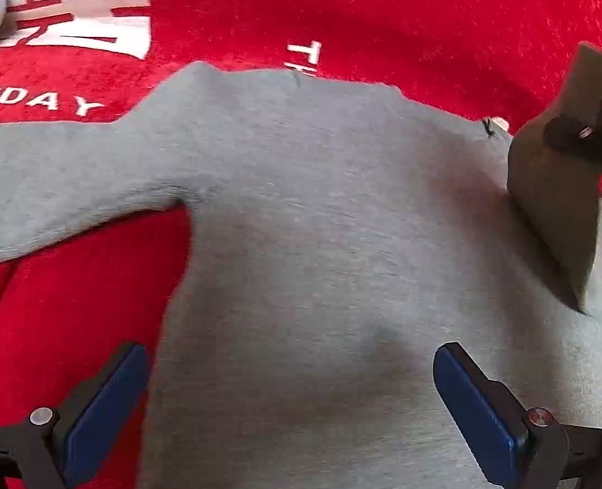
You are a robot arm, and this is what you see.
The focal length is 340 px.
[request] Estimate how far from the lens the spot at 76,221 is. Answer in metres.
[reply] Approximately 0.144m.
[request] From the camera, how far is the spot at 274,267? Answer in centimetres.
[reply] Roughly 15.3cm.
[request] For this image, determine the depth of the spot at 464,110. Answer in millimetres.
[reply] Close to 346mm.
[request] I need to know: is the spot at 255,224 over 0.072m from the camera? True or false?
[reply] True.
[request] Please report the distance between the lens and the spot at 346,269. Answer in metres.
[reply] About 0.165m from the camera.
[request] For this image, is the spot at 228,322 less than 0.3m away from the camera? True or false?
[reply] True.
